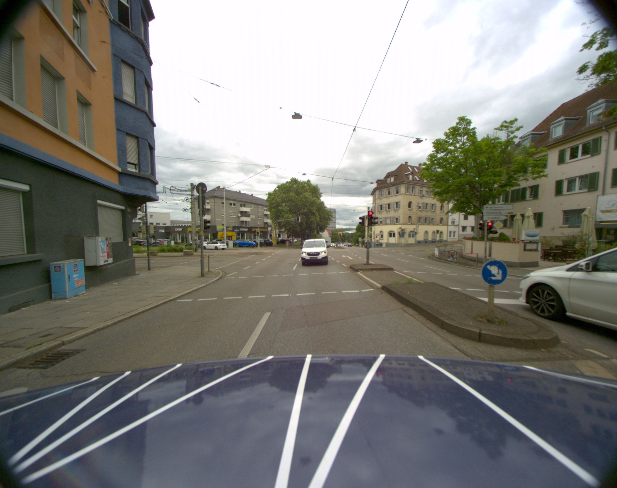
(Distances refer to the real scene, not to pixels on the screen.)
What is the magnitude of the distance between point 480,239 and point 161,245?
3680cm

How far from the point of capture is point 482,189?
18929mm

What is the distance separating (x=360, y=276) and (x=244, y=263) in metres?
11.2

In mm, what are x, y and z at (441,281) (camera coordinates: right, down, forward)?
(6228, 1632, 10230)

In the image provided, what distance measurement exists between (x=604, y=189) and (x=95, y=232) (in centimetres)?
3329

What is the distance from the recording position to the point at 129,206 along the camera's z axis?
1092cm

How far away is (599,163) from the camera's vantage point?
1764 cm

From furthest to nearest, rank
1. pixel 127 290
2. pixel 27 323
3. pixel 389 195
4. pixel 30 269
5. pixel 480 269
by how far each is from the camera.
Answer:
pixel 389 195
pixel 480 269
pixel 127 290
pixel 30 269
pixel 27 323

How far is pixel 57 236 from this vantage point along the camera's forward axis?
6423 millimetres

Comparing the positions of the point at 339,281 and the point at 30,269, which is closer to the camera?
the point at 30,269

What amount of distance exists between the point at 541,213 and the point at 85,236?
3486 centimetres

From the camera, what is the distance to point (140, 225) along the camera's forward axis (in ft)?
45.6

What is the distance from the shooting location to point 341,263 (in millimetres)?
18614

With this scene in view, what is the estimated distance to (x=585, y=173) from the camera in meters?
18.6

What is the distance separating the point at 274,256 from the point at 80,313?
61.3 feet

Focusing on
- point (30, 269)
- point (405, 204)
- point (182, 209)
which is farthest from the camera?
point (405, 204)

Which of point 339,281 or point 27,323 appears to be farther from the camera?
point 339,281

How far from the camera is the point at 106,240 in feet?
30.4

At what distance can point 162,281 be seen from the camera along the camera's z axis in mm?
10073

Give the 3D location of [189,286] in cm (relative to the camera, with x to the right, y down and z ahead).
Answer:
(-490, 164, 886)

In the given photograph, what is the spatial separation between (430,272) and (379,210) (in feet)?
128

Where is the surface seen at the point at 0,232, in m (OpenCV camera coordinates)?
(-7.12, -0.33, 4.99)

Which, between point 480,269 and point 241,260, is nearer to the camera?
point 480,269
